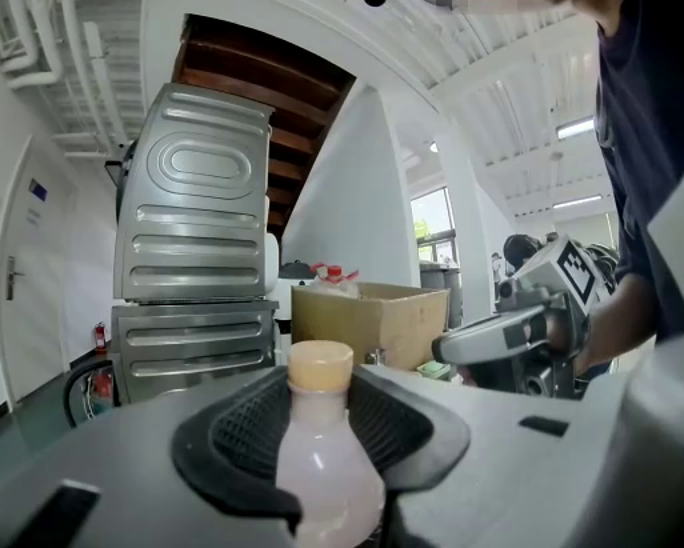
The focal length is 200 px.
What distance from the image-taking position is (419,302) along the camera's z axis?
2.363ft

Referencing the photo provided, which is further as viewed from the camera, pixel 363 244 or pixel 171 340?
pixel 363 244

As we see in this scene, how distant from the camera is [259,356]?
2.023 ft

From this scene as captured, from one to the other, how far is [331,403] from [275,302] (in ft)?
2.070

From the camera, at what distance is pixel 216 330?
53.7 centimetres

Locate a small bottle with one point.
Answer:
(322,468)

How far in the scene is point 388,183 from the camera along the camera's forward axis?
4.063 feet

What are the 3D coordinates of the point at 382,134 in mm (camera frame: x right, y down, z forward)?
(303, -987, 1250)

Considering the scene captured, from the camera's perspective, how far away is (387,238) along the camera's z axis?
4.166ft

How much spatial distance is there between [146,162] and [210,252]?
1.233 feet

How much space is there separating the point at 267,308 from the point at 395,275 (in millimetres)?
826

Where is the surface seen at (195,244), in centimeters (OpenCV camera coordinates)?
(-44.4, -8.9, 51.3)

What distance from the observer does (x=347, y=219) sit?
1.569m

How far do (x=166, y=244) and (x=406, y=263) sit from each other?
1138mm

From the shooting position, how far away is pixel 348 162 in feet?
5.035

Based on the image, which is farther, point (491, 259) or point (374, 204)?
point (491, 259)

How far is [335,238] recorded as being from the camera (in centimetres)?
168.8

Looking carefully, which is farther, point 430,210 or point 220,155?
point 430,210
